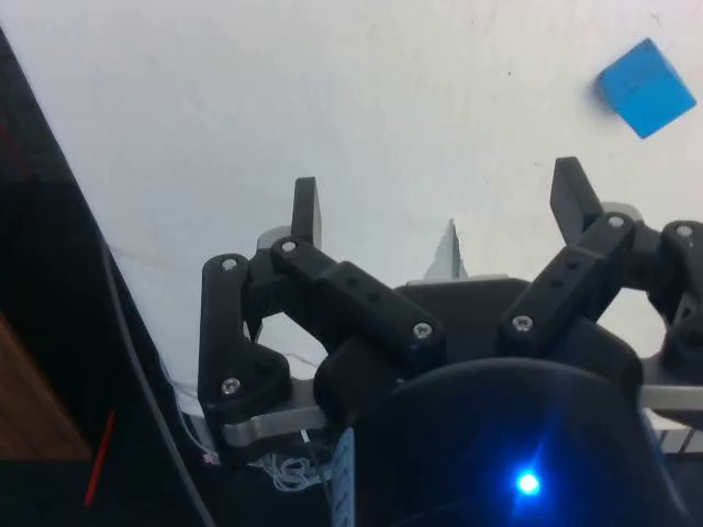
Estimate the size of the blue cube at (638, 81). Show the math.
Physical size ≈ 6.7 cm
Edge pixels: (621, 57), (667, 123)
Size in pixels = √((667 − 621)² + (123 − 57)²) = 80 px
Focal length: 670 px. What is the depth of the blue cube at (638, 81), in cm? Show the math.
Depth = focal length × physical size / size in pixels = 670 × 6.7 / 80 = 56.1 cm
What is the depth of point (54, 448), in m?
1.11
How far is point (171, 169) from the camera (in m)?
0.66
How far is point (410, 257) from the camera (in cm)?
73.7
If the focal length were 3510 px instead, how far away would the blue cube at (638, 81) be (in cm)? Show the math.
Depth = focal length × physical size / size in pixels = 3510 × 6.7 / 80 = 294.0 cm
